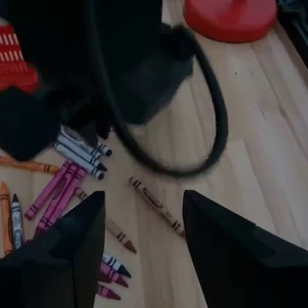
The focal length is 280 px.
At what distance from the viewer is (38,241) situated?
0.208 feet

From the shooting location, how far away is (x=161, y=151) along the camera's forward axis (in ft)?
1.113

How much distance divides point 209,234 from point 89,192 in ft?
0.773

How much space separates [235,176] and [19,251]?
30.0 cm

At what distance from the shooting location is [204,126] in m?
0.365

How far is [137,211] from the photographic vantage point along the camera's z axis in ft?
0.977

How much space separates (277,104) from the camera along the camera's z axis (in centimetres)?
39.6

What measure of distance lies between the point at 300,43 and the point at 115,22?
42.6cm

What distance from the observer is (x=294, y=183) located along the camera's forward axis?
33.6cm

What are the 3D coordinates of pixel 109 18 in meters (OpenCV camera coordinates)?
(-0.019, -0.055, 0.112)

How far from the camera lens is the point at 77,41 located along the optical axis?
11.2 cm

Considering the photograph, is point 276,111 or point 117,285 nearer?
point 117,285

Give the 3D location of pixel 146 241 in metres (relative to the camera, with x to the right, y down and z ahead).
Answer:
(-0.008, 0.088, 0.283)

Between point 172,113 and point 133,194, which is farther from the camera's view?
point 172,113

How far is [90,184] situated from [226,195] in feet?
0.500

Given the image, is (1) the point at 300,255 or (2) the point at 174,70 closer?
(1) the point at 300,255

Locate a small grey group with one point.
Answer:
(82,153)

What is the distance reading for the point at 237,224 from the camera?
0.261 ft
